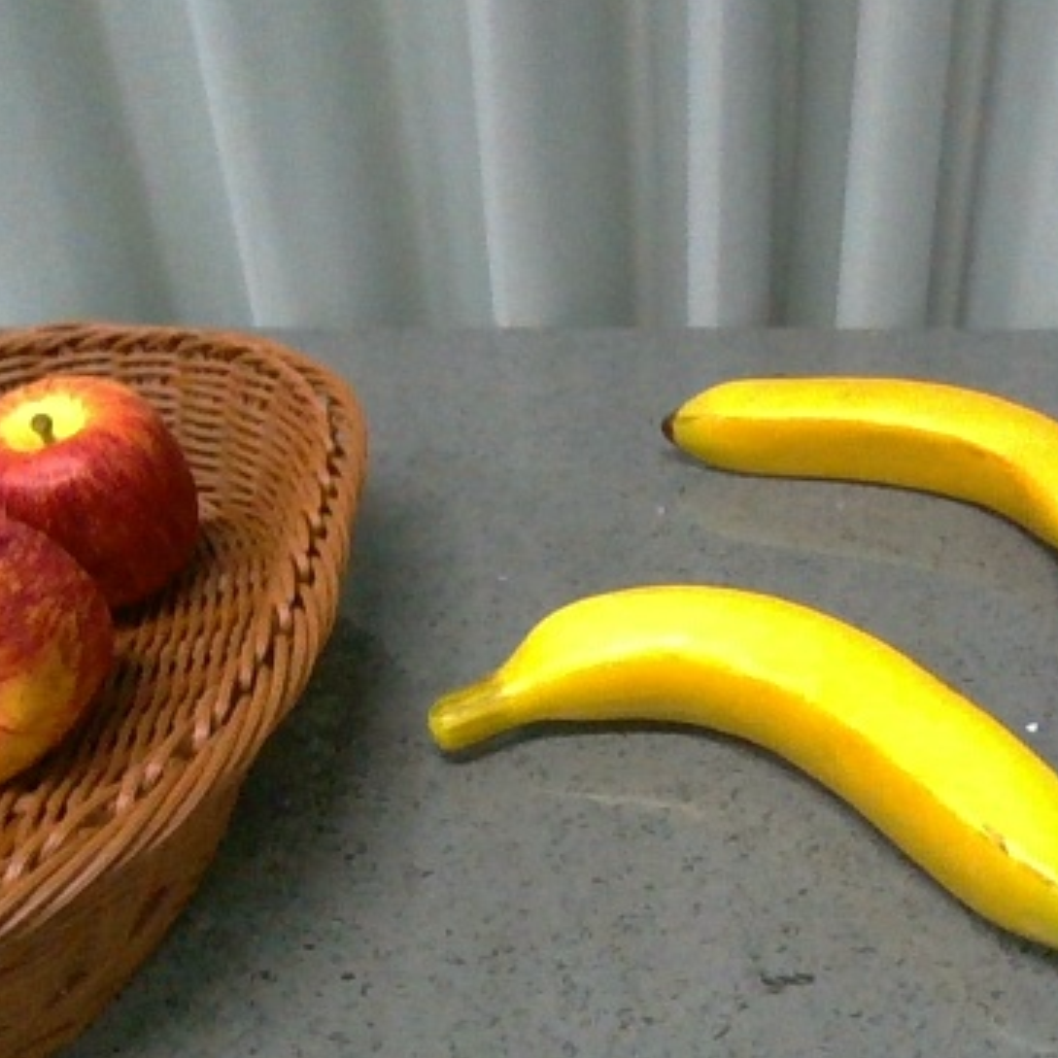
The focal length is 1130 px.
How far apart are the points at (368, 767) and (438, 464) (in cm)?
19.5
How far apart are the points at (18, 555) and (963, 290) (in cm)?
55.5
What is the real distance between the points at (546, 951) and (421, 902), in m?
0.04
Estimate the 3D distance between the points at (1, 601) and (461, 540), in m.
0.18
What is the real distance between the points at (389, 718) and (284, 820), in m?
0.05
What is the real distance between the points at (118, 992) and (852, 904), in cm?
17.9
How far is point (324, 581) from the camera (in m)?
0.30
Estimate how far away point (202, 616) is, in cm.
38.1
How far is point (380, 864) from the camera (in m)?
0.30
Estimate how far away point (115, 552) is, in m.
0.35
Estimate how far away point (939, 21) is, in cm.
56.8
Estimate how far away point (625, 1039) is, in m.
0.26
